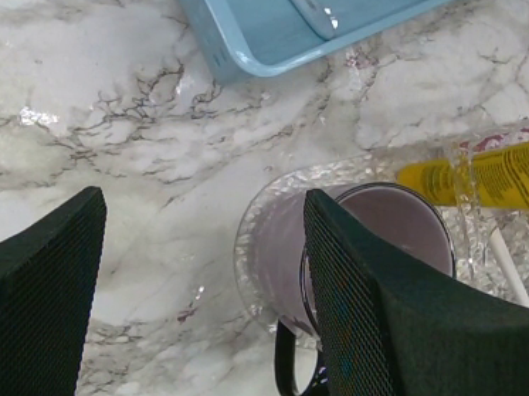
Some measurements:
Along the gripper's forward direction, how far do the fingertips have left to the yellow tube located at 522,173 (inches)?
The yellow tube located at 522,173: 3 inches.
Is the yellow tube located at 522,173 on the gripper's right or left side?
It's right for the yellow tube located at 522,173.
